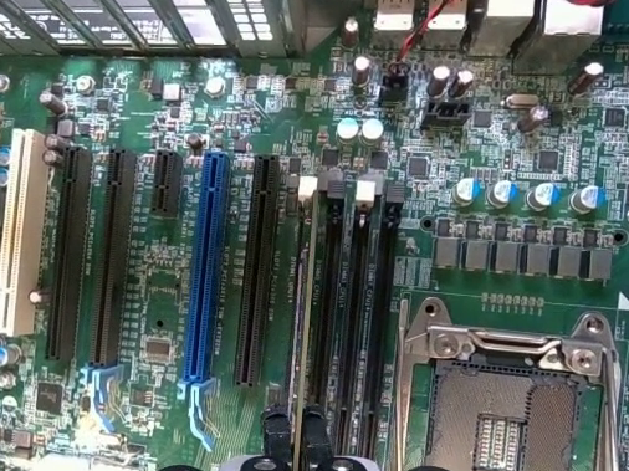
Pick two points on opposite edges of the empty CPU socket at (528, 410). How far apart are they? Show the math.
Actual size ~ 7.1 cm
Edge pixels: (398, 398), (602, 417)
Size in the image = sqrt((602 - 398)**2 + (417 - 398)**2) = 205 px
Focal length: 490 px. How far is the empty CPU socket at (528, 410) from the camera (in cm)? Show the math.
Depth = focal length * actual size / size in the image = 490 * 7.1 / 205 = 17.0 cm
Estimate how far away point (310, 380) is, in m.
0.190
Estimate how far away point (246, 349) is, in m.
0.190
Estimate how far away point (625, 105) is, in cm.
17.5
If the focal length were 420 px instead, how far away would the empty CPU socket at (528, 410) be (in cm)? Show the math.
Depth = focal length * actual size / size in the image = 420 * 7.1 / 205 = 14.5 cm
